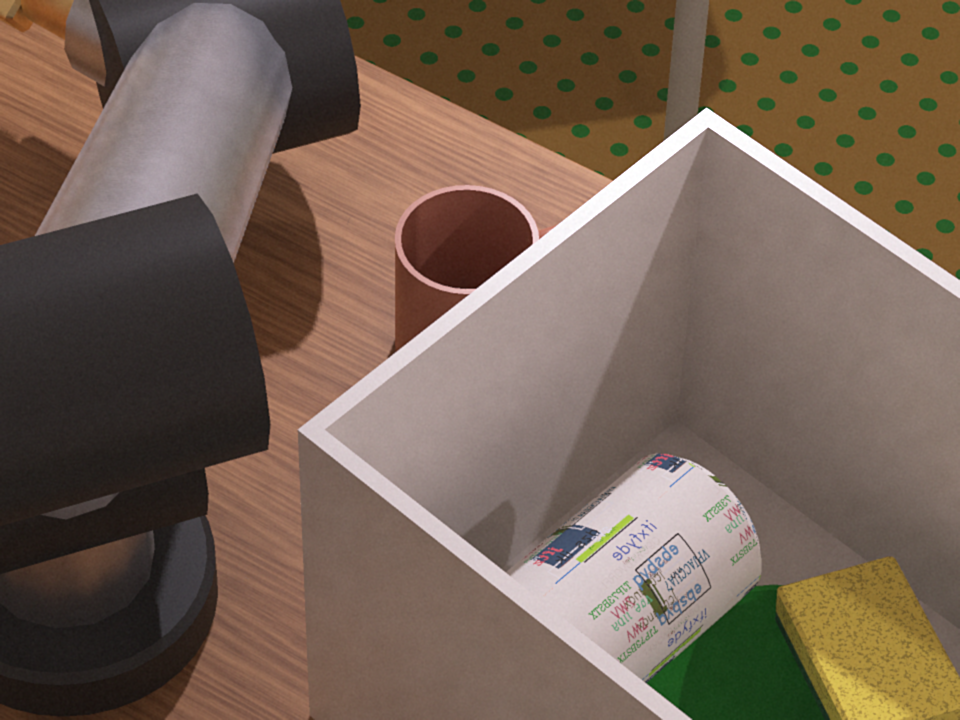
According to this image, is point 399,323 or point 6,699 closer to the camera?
point 6,699

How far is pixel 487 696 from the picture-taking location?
135.7cm

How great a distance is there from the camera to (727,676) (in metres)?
1.51

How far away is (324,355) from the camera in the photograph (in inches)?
64.89

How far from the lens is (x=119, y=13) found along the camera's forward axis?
1590 mm

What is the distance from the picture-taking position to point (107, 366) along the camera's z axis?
1199 millimetres

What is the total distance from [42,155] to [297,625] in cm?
33.9

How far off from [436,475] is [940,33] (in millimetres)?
1656

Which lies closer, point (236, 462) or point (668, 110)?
point (236, 462)

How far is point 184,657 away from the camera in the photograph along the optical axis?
4.973 ft

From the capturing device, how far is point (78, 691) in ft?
4.88

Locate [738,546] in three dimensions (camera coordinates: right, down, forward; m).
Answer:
(0.116, 0.084, 1.435)

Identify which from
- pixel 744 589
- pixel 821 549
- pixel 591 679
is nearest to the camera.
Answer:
pixel 591 679

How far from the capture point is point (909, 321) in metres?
1.43

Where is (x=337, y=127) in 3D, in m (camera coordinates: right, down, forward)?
(-0.073, -0.119, 1.637)

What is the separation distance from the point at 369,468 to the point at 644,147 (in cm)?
160.3

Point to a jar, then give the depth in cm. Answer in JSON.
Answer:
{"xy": [648, 562], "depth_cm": 141.1}

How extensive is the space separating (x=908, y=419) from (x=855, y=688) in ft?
0.43
